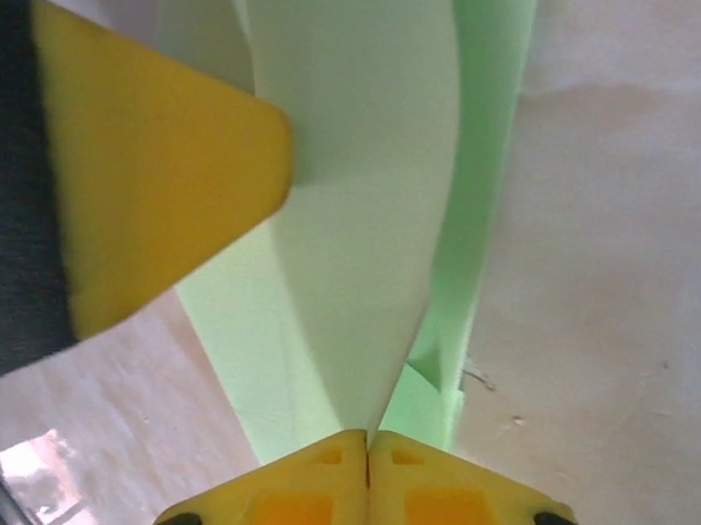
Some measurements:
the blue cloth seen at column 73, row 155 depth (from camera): not in the image
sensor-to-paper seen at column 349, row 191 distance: 102 millimeters
